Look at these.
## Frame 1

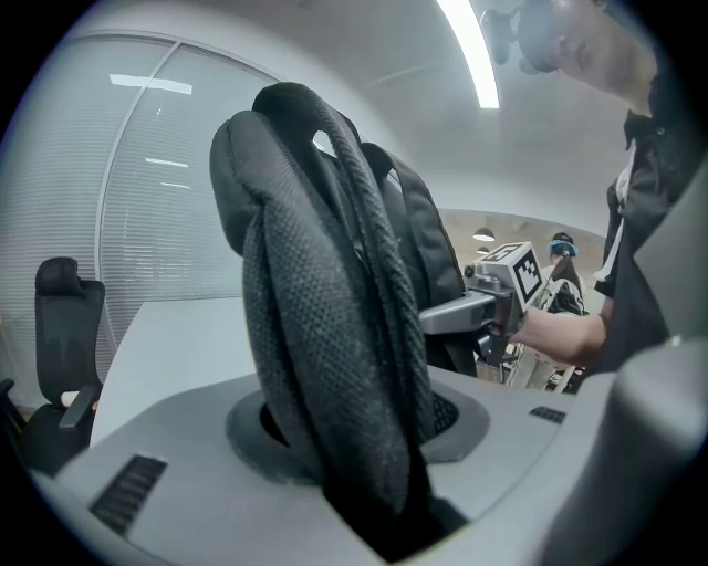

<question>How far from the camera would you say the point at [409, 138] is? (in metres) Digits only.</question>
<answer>2.15</answer>
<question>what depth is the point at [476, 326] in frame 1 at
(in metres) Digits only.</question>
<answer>0.16</answer>
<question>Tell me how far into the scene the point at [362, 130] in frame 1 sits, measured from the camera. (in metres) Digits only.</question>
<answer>1.43</answer>
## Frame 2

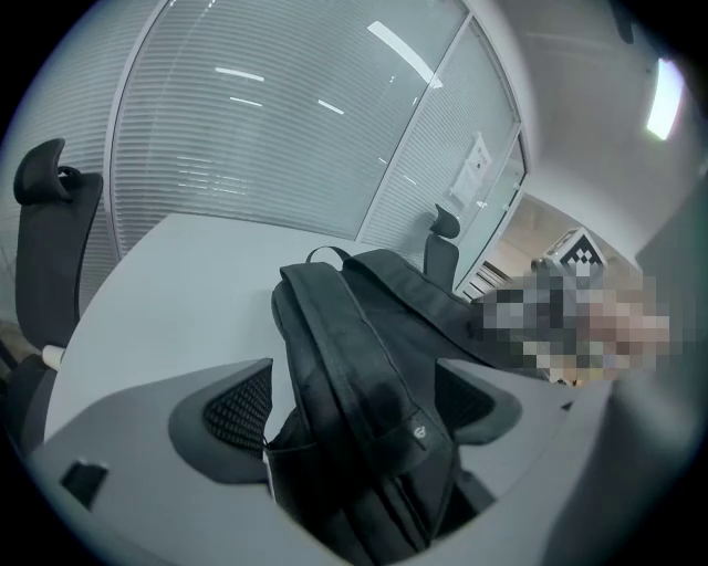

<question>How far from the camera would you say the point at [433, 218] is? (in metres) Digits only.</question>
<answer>1.05</answer>
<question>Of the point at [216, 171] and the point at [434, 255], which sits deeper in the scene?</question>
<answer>point at [434, 255]</answer>
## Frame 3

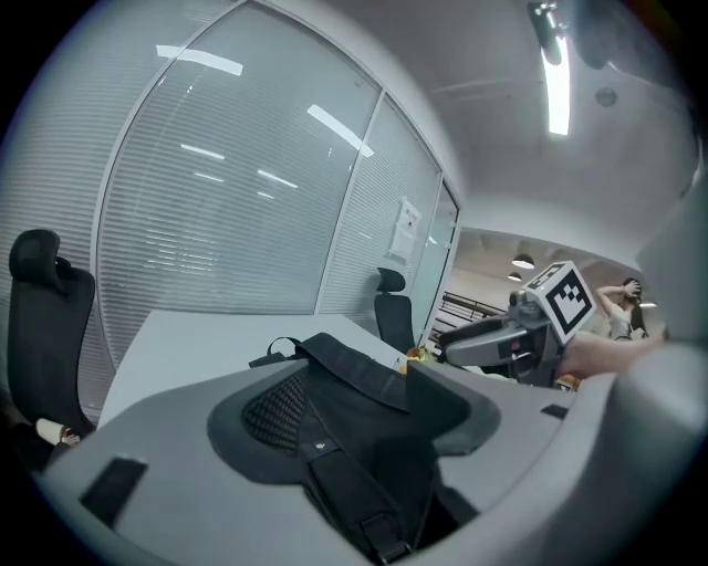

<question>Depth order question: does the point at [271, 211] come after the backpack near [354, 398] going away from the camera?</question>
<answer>Yes</answer>
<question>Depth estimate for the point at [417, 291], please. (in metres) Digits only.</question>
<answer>1.86</answer>
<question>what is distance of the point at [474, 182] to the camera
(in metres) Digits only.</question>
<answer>2.27</answer>
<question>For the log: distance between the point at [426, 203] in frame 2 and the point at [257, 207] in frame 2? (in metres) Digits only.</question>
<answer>0.93</answer>
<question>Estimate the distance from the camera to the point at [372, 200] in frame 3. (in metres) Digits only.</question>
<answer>1.05</answer>
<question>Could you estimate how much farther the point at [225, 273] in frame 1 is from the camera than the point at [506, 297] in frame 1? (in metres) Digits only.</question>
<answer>0.75</answer>
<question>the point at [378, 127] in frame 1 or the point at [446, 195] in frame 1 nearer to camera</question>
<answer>point at [378, 127] in frame 1</answer>
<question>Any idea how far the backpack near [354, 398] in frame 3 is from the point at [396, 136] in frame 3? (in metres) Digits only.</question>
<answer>1.58</answer>
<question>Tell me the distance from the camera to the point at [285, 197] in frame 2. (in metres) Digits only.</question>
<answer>0.57</answer>
